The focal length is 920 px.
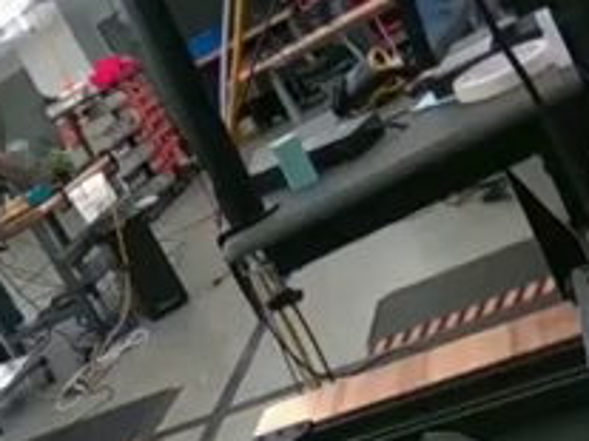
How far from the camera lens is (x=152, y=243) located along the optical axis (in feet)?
15.30

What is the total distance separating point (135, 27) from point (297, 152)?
0.24 meters

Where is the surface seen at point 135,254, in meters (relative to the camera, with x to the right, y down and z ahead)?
(-0.814, 0.171, 4.616)

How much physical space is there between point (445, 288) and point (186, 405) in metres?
1.03

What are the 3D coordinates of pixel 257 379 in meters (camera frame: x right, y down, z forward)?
(-0.143, 0.580, 3.348)

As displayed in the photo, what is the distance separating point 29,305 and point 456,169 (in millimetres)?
4152

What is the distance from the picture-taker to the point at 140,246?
463.2 cm

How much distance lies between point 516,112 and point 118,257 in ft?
12.56

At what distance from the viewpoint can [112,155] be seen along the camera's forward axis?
482.2 cm

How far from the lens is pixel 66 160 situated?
490.0 centimetres

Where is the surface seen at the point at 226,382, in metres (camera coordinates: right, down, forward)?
(-0.266, 0.615, 3.472)

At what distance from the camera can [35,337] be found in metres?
4.57

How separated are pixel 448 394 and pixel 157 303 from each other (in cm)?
394.9

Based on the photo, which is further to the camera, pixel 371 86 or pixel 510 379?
pixel 371 86

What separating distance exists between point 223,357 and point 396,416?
2.99m

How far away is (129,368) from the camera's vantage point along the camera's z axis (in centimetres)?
416.1

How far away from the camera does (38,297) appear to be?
4.83 meters

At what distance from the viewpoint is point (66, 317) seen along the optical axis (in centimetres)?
455.6

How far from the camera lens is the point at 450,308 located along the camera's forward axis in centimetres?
307.7
